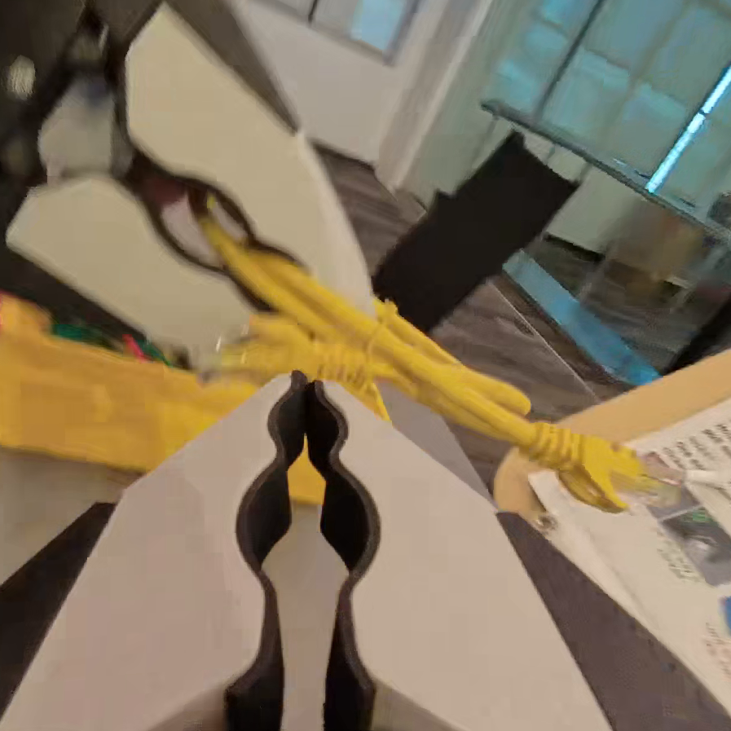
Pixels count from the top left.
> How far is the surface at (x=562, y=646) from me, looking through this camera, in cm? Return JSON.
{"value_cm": 7.4}
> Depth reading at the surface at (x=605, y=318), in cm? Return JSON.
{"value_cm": 480.5}
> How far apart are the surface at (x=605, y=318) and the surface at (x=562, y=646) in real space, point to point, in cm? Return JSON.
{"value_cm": 500.8}
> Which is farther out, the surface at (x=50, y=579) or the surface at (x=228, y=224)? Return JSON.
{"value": "surface at (x=228, y=224)"}
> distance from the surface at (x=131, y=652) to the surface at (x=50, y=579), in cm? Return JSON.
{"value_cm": 1.7}
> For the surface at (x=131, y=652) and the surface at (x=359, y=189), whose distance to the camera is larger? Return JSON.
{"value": "surface at (x=359, y=189)"}
